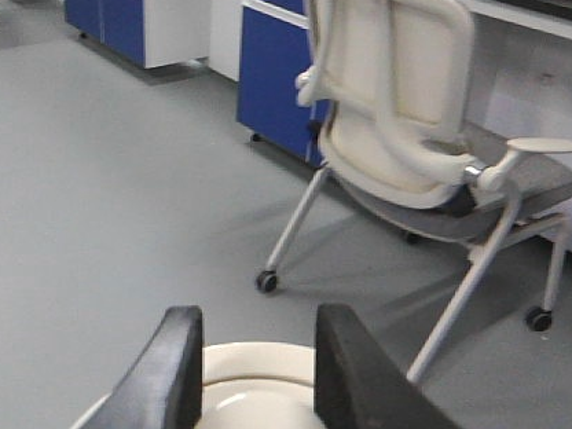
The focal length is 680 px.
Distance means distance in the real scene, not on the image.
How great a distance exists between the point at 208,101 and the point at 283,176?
728 millimetres

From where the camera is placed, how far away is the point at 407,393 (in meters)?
0.09

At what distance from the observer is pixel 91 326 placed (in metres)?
1.59

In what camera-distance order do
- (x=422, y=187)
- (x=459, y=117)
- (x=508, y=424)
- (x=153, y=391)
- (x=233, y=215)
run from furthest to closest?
(x=233, y=215), (x=508, y=424), (x=422, y=187), (x=459, y=117), (x=153, y=391)

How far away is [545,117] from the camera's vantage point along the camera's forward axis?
1938 mm

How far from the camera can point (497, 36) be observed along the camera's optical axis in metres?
1.96

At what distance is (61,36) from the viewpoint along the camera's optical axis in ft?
11.43

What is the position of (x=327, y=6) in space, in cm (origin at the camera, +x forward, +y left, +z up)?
(126.1, -7.8, 38.9)

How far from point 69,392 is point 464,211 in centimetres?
88.1

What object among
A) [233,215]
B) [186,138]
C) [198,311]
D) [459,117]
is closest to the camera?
[198,311]

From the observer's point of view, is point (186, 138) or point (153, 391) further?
point (186, 138)

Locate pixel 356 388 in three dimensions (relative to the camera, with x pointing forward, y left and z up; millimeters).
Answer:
(91, -9, -23)

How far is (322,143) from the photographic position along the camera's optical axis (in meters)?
1.51

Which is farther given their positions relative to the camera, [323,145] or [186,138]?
[186,138]

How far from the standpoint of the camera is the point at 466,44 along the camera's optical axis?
3.569 ft

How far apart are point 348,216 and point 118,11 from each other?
1.52 meters

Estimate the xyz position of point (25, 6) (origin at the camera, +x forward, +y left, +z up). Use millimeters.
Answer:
(3930, 1538, 1233)

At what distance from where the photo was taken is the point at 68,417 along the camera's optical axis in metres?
1.36

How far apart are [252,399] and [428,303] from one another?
174.1cm

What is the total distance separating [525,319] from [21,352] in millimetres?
1215

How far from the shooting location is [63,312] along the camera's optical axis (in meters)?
1.63

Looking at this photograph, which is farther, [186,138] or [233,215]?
[186,138]

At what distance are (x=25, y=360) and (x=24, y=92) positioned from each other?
1644 millimetres
